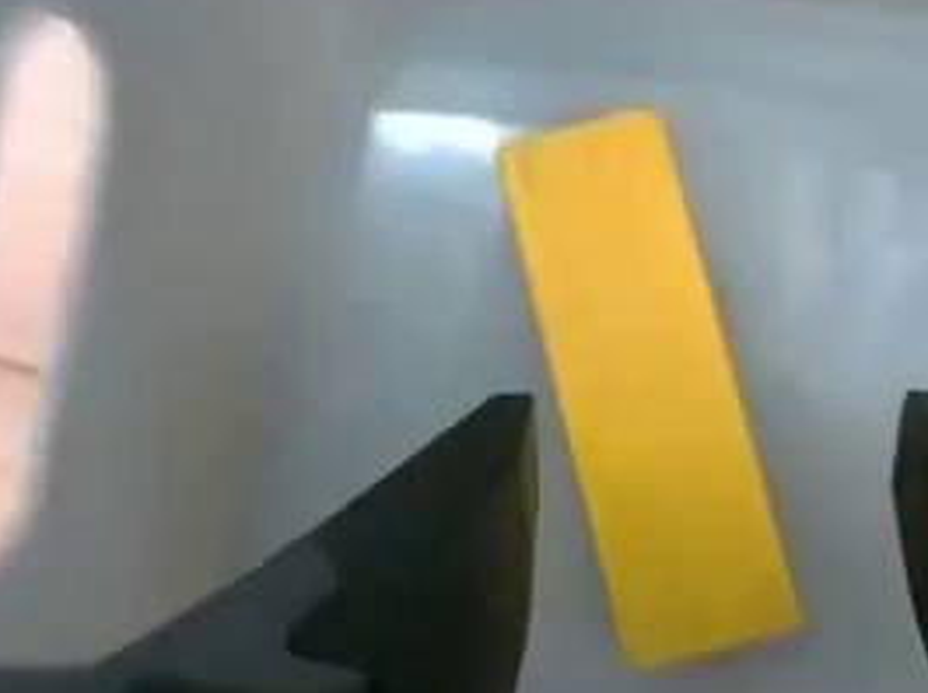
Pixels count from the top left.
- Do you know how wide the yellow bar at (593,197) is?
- 2.2 cm, roughly.
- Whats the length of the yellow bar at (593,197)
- 7.0 cm, roughly.
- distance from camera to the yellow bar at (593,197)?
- 15.2 cm or so.
